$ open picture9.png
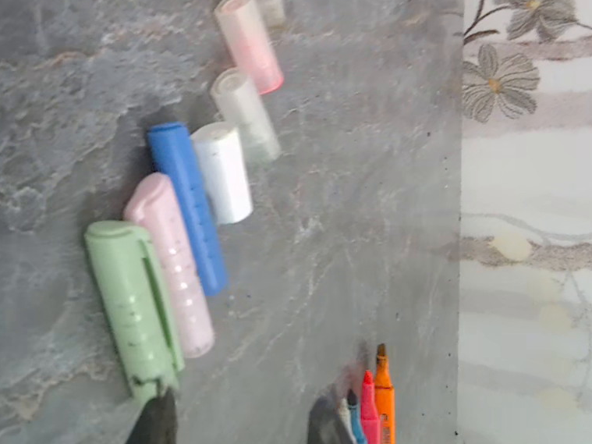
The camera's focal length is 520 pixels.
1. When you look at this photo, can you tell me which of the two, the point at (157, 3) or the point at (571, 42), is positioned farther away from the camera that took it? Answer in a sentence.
The point at (571, 42) is deeper.
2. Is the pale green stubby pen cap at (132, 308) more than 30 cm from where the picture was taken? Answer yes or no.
no
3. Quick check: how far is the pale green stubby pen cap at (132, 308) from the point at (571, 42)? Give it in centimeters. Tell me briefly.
About 70.9 cm apart.
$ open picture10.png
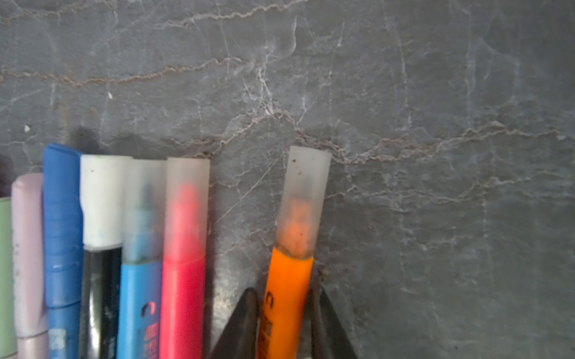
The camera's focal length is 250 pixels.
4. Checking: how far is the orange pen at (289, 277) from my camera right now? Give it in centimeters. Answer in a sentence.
The camera is 8.6 cm from the orange pen at (289, 277).
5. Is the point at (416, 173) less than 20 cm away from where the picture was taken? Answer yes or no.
yes
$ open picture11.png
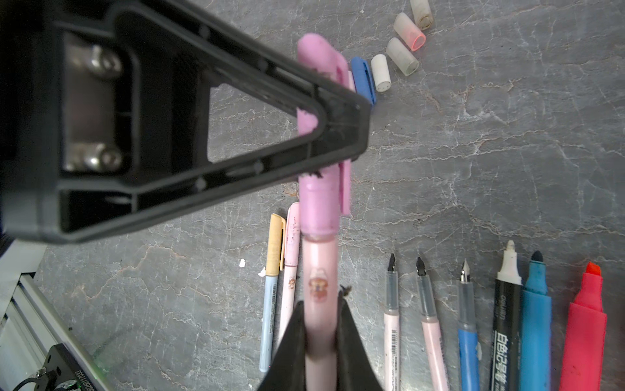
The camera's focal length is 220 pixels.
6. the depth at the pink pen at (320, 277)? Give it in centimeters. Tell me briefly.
About 7.5 cm.
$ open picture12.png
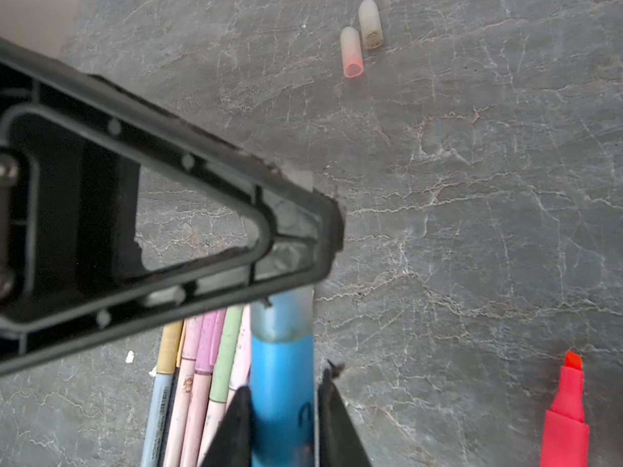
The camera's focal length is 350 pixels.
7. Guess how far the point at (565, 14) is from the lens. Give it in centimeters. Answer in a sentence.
The camera is 22.8 cm from the point at (565, 14).
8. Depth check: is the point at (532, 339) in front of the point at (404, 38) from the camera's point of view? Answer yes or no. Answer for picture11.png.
yes
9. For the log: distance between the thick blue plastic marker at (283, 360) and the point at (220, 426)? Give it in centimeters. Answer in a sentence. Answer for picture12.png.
It comes to 1.9 cm.
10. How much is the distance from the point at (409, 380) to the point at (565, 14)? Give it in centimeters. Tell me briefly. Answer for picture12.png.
Approximately 23.1 cm.
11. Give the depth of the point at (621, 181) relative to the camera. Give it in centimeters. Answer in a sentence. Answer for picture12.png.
Its depth is about 19.3 cm.
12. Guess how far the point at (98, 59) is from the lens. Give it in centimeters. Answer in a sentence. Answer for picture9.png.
Its depth is about 13.4 cm.
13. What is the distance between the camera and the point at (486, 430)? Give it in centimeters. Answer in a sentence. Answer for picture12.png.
I'd estimate 18.3 cm.
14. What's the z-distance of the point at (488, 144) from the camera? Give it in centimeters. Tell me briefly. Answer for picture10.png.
Around 9.1 cm.
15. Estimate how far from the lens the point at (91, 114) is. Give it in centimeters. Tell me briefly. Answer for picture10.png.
Estimated at 9.8 cm.
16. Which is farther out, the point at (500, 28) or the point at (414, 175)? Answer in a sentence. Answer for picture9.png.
The more distant is the point at (500, 28).
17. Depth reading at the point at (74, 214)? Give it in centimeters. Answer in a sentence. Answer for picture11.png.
That's 5.2 cm.
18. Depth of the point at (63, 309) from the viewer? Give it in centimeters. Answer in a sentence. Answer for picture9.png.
I'd estimate 13.6 cm.
